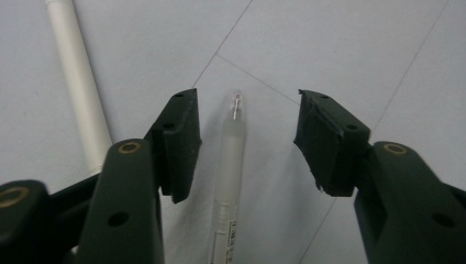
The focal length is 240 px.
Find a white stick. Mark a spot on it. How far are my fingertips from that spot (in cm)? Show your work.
Where the fingertips would meet: at (243, 121), depth ≈ 10.8 cm
White stick: at (77, 83), depth ≈ 12.0 cm
Forward = object depth - fingertip depth = 12.0 - 10.8 = 1.2 cm
Right of the fingertips ≈ -8.3 cm
Down from the fingertips ≈ -2.0 cm
Distance = √(forward² + right² + down²) = √(1.2² + (-8.3)² + (-2.0)²) = 8.6 cm
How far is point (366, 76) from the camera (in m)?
0.126
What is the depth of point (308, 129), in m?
0.098
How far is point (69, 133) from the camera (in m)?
0.124
